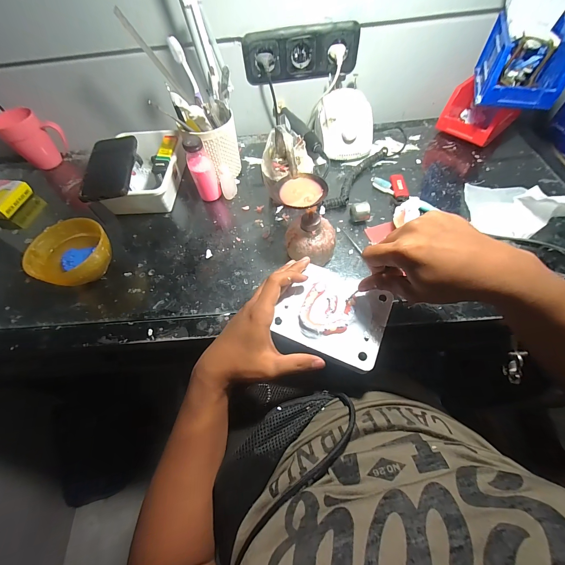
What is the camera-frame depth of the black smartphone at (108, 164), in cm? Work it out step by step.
Opposite edges: (135, 137), (82, 201)
Real size across the view ~ 14.9 cm
Size in pixels = sqrt((135 - 82)**2 + (201 - 137)**2) = 83 px
Focal length ~ 270 px
Depth = focal length * real size / size in pixels = 270 * 14.9 / 83 = 48.5 cm
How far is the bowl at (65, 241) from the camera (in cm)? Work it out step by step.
Opposite edges: (22, 255), (112, 255)
Real size across the view ~ 13.9 cm
Size in pixels = 112 - 22 = 90 px
Depth = focal length * real size / size in pixels = 270 * 13.9 / 90 = 41.7 cm
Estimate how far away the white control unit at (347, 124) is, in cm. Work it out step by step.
Opposite edges: (343, 87), (343, 161)
Real size across the view ~ 15.0 cm
Size in pixels = 161 - 87 = 74 px
Depth = focal length * real size / size in pixels = 270 * 15.0 / 74 = 54.7 cm
